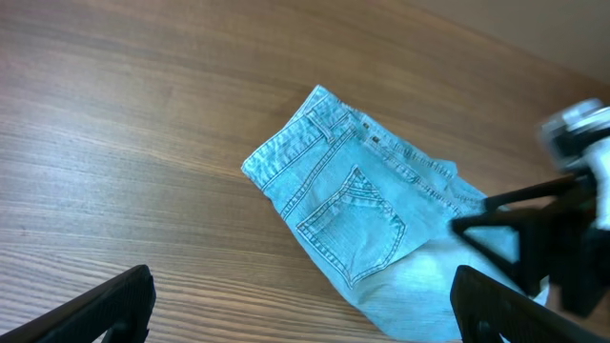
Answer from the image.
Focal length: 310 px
Q: Depth to the spot at pixel (587, 21), please.
A: 527mm
B: 134mm
C: 266mm
A: A: 527mm
Q: Depth to the spot at pixel (591, 242), please.
A: 918mm
B: 424mm
C: 1988mm
D: 196mm
A: D: 196mm
Q: Depth to the spot at pixel (330, 72), please.
A: 225mm
B: 470mm
A: B: 470mm
Q: Depth to the spot at pixel (353, 172), please.
A: 87mm
B: 412mm
C: 189mm
A: B: 412mm
Q: Depth to the spot at pixel (391, 69), please.
A: 505mm
B: 355mm
C: 717mm
A: A: 505mm
Q: Depth to the spot at pixel (303, 257), please.
A: 395mm
B: 651mm
C: 146mm
D: 240mm
A: A: 395mm
